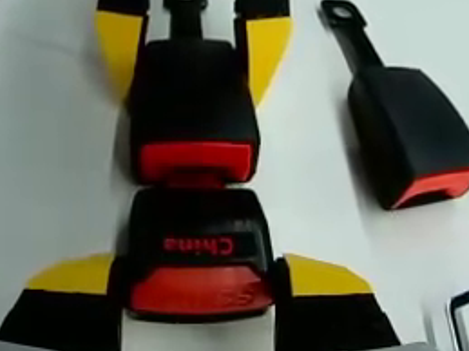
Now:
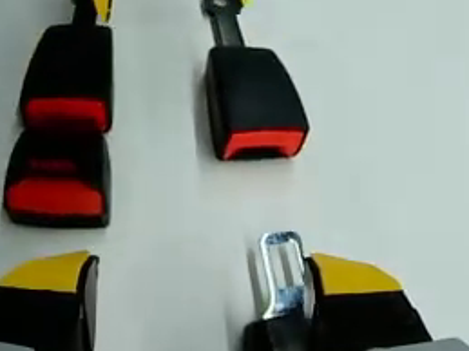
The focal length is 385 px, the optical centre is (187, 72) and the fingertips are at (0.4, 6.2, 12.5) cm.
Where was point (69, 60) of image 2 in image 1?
[187, 90]
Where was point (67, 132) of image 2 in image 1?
[205, 188]
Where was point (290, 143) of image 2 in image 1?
[461, 184]
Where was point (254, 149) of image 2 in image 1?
[426, 194]
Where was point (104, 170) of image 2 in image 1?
[265, 239]
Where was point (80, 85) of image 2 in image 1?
[210, 124]
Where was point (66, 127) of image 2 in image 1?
[199, 179]
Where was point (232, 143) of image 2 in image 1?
[409, 191]
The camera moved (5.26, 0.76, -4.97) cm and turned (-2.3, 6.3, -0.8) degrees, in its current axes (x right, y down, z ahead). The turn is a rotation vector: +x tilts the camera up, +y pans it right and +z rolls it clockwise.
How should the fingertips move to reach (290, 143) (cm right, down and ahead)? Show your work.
Match in image 1: (461, 184)
Lens distortion: too large to triangulate
Depth ≈ 20.4 cm
Right of the camera ≈ 5.6 cm
Down from the camera ≈ 4.0 cm
Offset = (right, down, depth) - fingertips = (5.6, 4.0, 20.4) - (0.4, 6.2, 12.5) = (5.2, -2.2, 7.9) cm
Between the fingers? no
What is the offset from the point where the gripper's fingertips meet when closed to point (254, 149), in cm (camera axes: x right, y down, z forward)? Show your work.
Match in image 1: (426, 194)
Lens distortion: too large to triangulate
Depth ≈ 20.4 cm
Right of the camera = (x - centre x) * depth / focal length = (254 - 187) * 20.4 / 385 = 3.6 cm
Down from the camera = (y - centre y) * depth / focal length = (149 - 72) * 20.4 / 385 = 4.1 cm
Offset = (right, down, depth) - fingertips = (3.6, 4.1, 20.4) - (0.4, 6.2, 12.5) = (3.2, -2.1, 7.9) cm
Between the fingers? no
